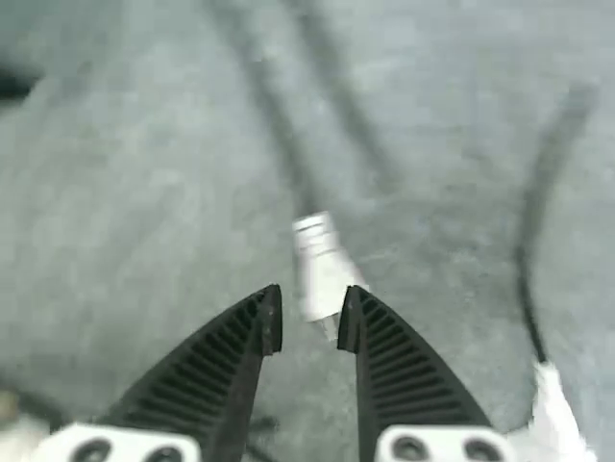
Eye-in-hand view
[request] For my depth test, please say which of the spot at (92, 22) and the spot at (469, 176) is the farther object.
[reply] the spot at (469, 176)
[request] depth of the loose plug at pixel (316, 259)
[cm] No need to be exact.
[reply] 17 centimeters
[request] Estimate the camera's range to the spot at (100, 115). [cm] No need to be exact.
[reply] 15 centimeters
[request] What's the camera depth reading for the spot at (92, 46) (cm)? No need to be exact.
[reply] 15 centimeters
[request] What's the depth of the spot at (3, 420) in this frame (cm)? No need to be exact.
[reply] 16 centimeters
